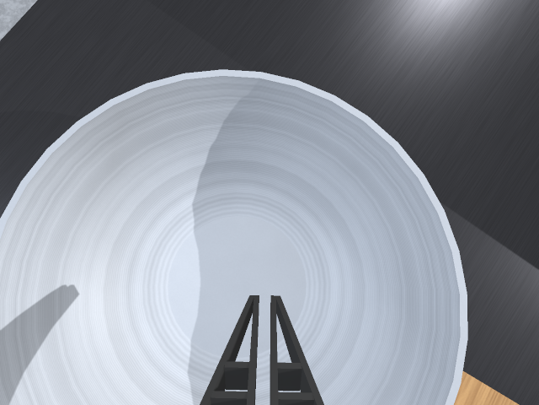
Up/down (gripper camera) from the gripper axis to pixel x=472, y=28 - Up.
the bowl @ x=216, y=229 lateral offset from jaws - Left 0.030 m.
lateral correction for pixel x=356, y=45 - Right 0.058 m.
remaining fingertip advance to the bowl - 0.079 m.
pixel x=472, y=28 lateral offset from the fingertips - Right 0.136 m.
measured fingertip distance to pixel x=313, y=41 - 0.178 m.
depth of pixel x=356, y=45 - 0.227 m.
